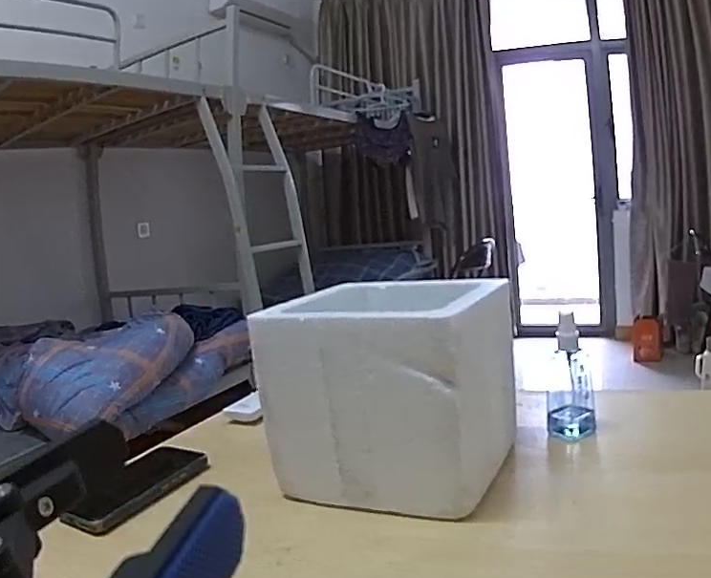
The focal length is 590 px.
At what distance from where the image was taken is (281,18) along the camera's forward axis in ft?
12.492

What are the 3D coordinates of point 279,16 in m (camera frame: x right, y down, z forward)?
(-0.607, -1.887, 3.790)

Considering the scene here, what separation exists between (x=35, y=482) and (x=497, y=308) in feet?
1.336

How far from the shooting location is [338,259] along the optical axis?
3925mm

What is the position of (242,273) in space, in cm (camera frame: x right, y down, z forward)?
(-41.1, -5.7, 209.7)

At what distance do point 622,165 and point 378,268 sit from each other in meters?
1.740

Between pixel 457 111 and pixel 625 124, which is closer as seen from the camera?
pixel 625 124

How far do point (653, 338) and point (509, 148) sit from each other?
1664 millimetres

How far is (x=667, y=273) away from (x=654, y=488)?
3.190 m

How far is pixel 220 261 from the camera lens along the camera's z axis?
357.3 centimetres

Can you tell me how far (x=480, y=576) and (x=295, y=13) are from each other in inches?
173.55

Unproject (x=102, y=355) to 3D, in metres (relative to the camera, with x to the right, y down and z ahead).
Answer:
(-0.731, 0.175, 1.562)

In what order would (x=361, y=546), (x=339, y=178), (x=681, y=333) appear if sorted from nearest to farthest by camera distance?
(x=361, y=546) → (x=681, y=333) → (x=339, y=178)

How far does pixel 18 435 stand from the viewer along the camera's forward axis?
1520 millimetres

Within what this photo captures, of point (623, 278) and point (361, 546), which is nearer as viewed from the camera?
point (361, 546)

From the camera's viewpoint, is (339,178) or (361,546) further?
(339,178)

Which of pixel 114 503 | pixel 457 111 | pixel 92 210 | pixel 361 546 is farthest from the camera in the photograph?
pixel 457 111

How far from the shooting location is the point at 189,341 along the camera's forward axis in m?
1.903

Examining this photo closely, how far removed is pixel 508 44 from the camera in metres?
3.804

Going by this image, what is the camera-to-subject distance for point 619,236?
3595mm

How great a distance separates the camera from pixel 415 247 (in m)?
3.980

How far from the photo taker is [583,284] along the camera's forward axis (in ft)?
12.442

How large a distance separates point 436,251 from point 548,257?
2.542 ft
